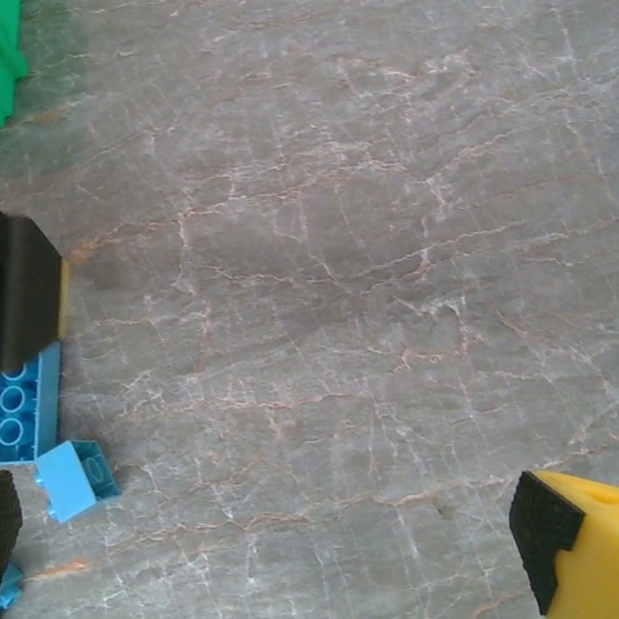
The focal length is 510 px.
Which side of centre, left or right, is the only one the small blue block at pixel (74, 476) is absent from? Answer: right
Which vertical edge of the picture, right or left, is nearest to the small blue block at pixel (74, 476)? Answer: left
